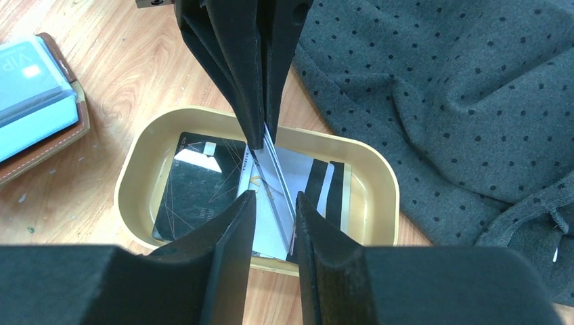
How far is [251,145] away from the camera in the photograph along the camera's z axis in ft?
0.555

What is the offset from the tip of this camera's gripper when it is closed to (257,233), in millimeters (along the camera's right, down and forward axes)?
(-14, 35, 70)

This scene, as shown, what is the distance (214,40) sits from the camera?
0.467 feet

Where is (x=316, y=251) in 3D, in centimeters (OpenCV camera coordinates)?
(0.8, 2.4, 7.6)

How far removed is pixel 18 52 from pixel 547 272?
1.406ft

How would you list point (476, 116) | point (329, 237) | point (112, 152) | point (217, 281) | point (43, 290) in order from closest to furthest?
point (43, 290), point (217, 281), point (329, 237), point (476, 116), point (112, 152)

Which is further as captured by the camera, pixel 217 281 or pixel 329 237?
pixel 329 237

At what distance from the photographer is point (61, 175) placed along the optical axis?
0.735 ft

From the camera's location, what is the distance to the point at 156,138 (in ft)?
0.720

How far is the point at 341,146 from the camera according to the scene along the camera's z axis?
223 mm

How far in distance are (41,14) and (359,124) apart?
310 millimetres

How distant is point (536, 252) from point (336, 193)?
150 mm

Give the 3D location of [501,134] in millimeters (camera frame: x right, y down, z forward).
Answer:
(162, -20, 216)

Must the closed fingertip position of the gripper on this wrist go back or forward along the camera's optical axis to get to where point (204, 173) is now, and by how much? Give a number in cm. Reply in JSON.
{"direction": "forward", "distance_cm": 7.9}

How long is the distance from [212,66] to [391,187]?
5.86 inches

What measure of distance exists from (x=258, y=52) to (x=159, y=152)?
140 millimetres

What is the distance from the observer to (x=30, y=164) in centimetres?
17.6

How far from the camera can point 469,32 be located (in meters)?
0.233

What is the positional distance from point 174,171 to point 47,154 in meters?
0.079

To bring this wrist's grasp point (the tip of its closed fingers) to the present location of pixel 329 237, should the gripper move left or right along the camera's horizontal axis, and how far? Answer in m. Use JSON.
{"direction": "right", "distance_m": 0.019}

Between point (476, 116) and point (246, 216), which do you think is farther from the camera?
point (476, 116)

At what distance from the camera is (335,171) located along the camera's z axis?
0.244 m

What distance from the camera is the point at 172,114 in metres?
0.213

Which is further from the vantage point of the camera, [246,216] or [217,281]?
[246,216]

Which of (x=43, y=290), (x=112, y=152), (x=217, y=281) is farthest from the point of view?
(x=112, y=152)

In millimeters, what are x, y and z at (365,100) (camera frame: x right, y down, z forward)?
(75, -56, 270)

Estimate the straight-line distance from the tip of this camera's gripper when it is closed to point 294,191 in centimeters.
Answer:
8.7
